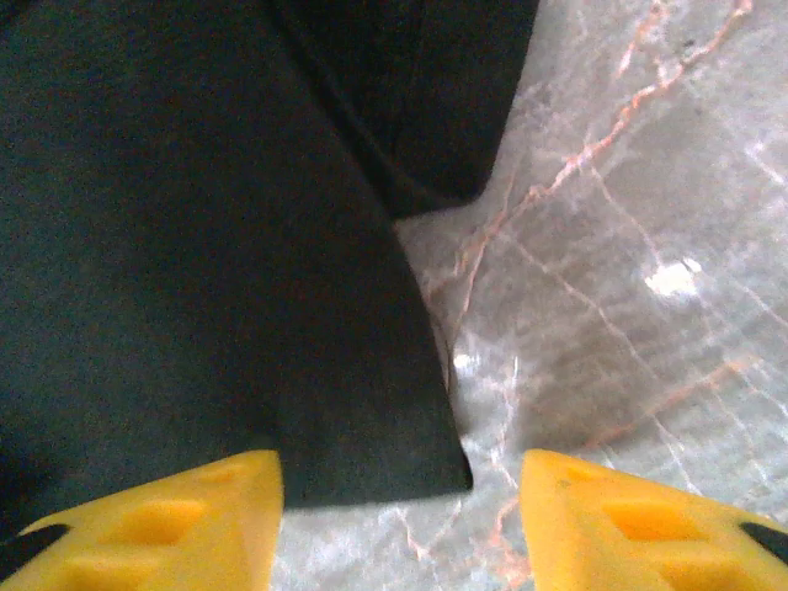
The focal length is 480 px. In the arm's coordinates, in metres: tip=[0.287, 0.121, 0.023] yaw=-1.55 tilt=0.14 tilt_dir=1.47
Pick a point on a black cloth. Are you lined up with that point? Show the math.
Black cloth: pixel (212, 302)
Spot straight below the gripper: (403, 460)
Gap right in the picture ≈ -0.033 m
Gap up in the picture ≈ 0.034 m
Picture right, in the arm's axes = (cos(yaw), sin(yaw)) = (cos(-1.55), sin(-1.55)) = (0.021, -1.000)
Picture up, in the arm's axes = (-sin(yaw), cos(yaw)) = (1.000, 0.021)
Move = gap right × picture right + gap up × picture up = -0.033 × (0.021, -1.000) + 0.034 × (1.000, 0.021) = (0.033, 0.034) m
Target = tip + move = (0.287, 0.121) + (0.033, 0.034) = (0.320, 0.155) m
Distance to move = √(0.033² + 0.034²) = 0.047 m
Lined up (within 0.02 m)? 0.047 ≥ 0.02, so no
